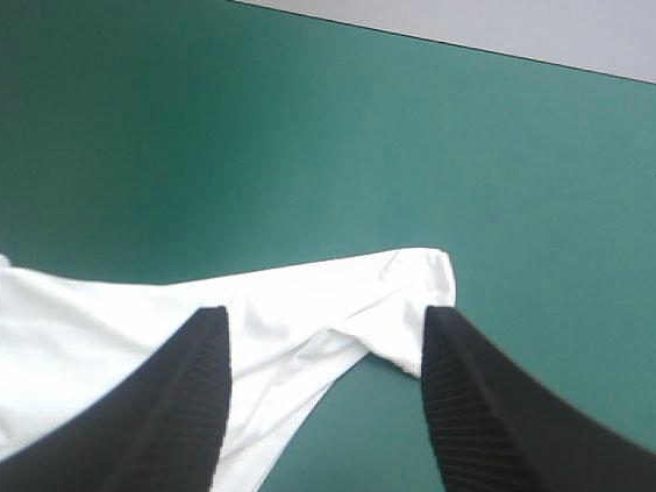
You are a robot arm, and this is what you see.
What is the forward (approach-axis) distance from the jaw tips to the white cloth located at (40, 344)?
about 0.257 meters
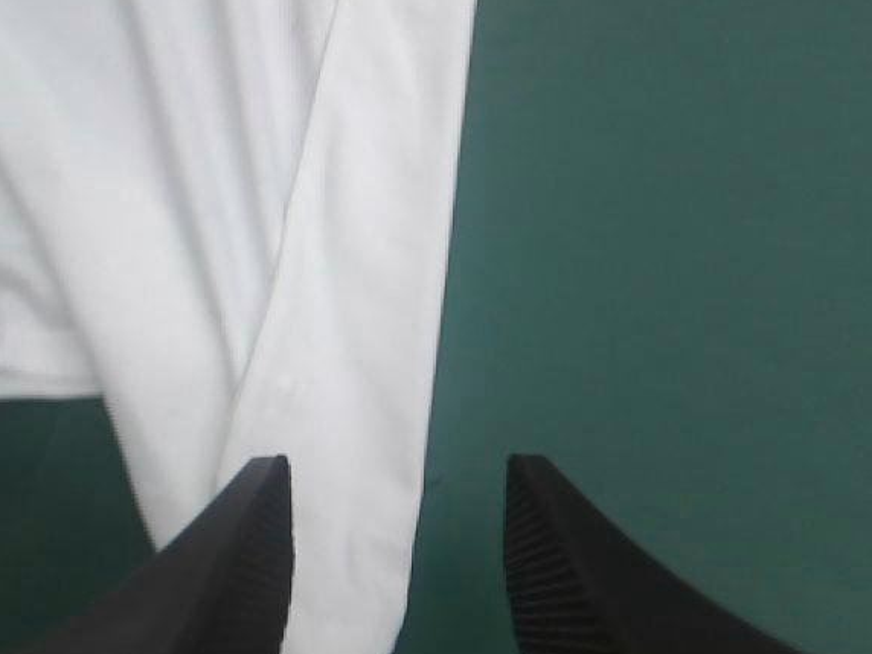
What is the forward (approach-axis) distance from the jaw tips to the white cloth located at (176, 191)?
about 0.224 meters
